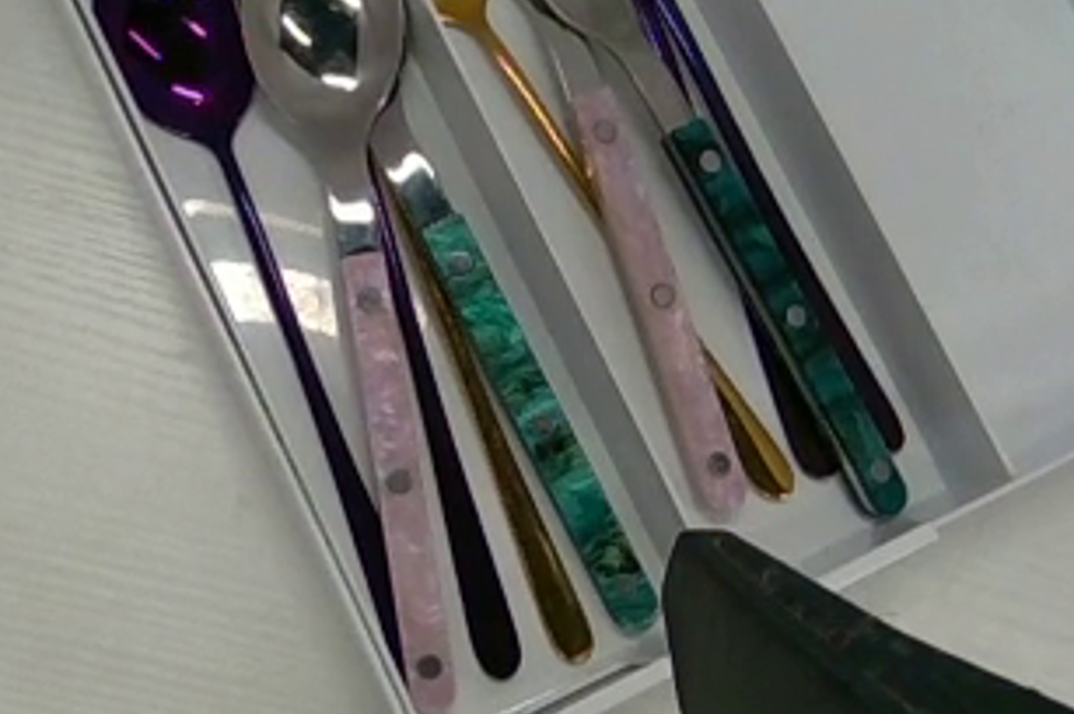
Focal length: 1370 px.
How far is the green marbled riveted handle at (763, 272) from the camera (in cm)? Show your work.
True size ≈ 11.5 cm
Endpoints: (683, 124), (894, 511)
Size in the image = √((894 - 683)² + (511 - 124)²) = 441 px
Depth = focal length × true size / size in the image = 1370 × 11.5 / 441 = 35.7 cm
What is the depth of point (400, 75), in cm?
35.7
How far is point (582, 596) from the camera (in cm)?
34.9
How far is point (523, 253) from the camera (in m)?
0.353
